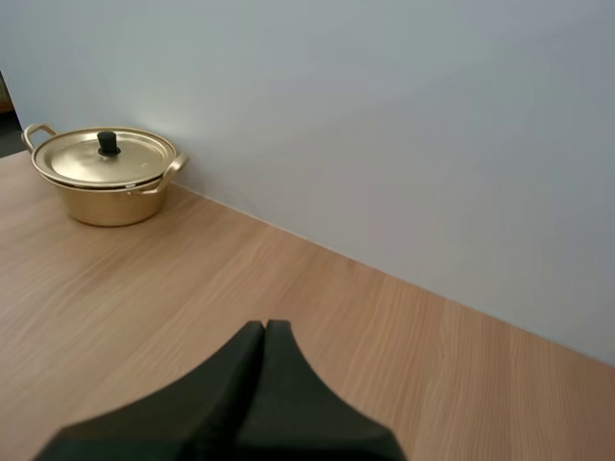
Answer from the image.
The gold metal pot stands 100 mm high.
